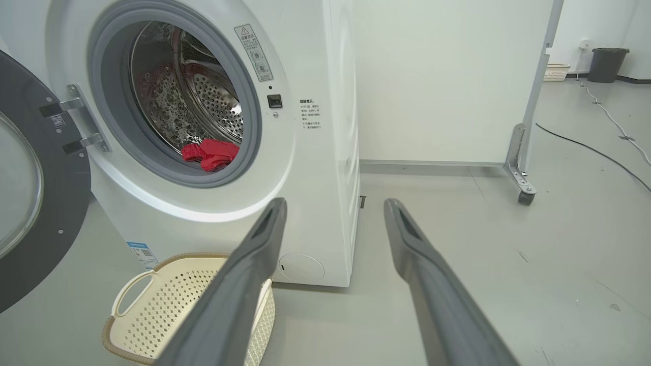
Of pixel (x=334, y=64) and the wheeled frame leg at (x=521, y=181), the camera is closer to pixel (x=334, y=64).
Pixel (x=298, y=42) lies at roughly 33.2 cm from the camera.
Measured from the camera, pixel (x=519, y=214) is 78.3 cm away.
